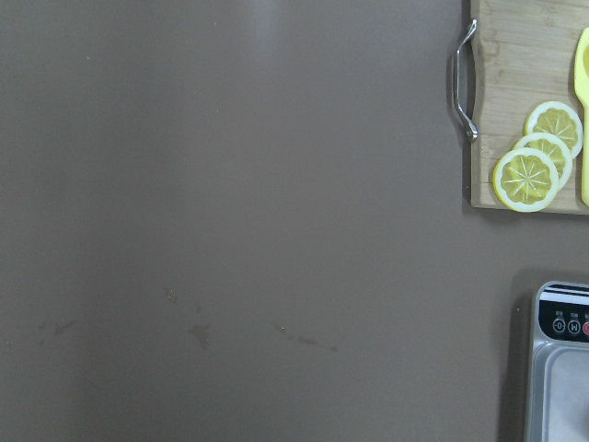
The camera sees the surface at [491, 247] at a depth of 396 mm.
Between the surface at [236, 264] and the surface at [51, 32], the distance is 255 mm.
The surface at [459, 85] sits 405 mm from the camera.
From the look of it, the surface at [236, 264] is 367 mm from the camera.
The distance between the lens and the surface at [106, 17] is 374 mm.
distance from the surface at [106, 17] to the surface at [491, 247] is roughly 403 mm
The surface at [175, 332] is at a depth of 356 mm.
Relative to the camera, the surface at [95, 419] sits at a depth of 342 mm.
